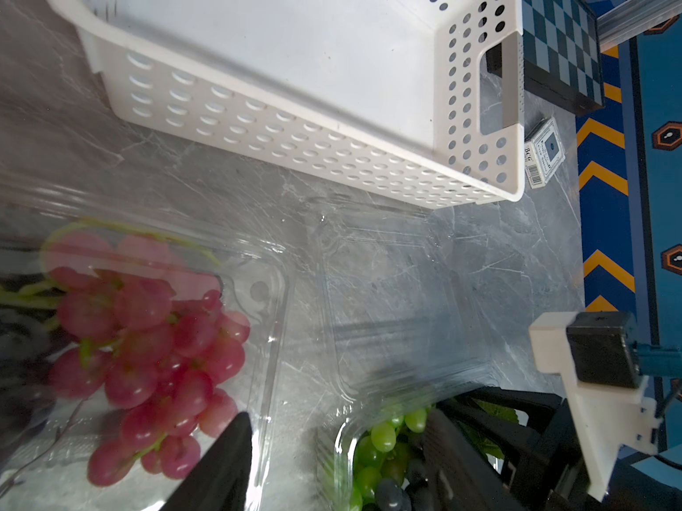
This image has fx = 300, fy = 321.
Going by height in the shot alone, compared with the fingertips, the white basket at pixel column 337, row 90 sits higher.
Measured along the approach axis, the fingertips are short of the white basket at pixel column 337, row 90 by 216mm.
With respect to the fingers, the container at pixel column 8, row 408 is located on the left.
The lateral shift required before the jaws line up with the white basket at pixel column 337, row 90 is 3mm left.
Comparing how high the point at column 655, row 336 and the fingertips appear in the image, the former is higher.
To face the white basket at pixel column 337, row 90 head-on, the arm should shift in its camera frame up.
